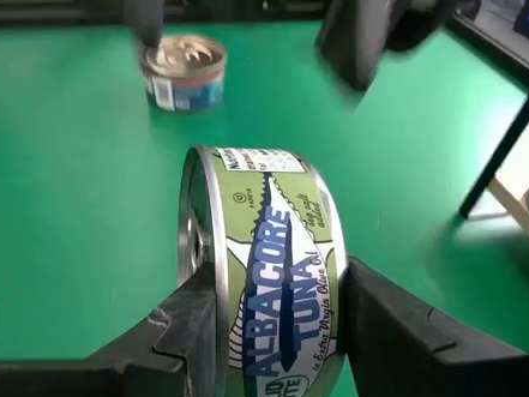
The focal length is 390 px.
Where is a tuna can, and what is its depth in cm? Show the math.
Location: (182, 65)
Opposite edges: (144, 73), (223, 73)
Span in pixels = 223 − 144 = 79 px
Real span ≈ 7.3 cm
Depth = focal length × real span / span in pixels = 390 × 7.3 / 79 = 36.0 cm
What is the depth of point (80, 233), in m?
0.273
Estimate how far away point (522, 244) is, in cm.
29.3
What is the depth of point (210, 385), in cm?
7.8
